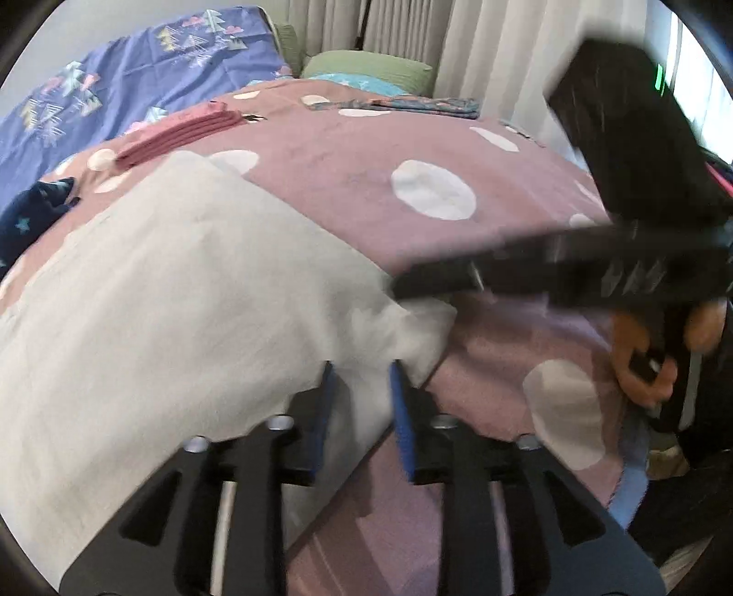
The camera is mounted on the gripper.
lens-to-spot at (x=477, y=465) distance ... 61 mm
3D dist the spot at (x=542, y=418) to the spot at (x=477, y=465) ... 86 mm
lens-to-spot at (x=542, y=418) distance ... 117 mm
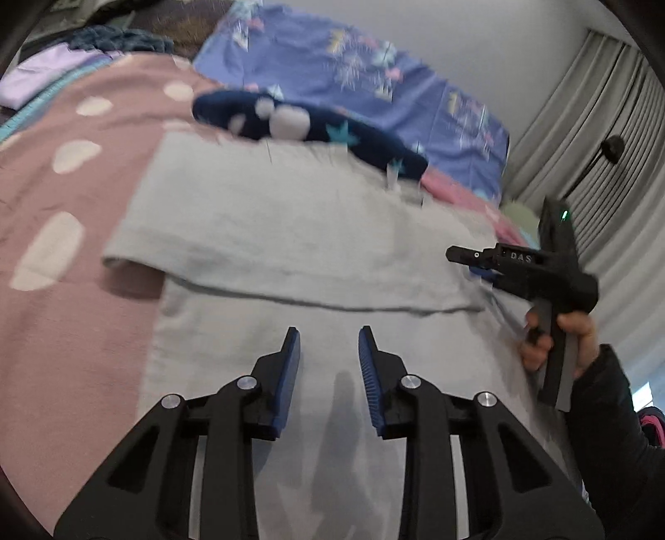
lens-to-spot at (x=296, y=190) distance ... 233 mm
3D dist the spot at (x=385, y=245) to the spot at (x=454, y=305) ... 88 mm
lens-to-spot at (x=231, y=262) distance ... 143 mm
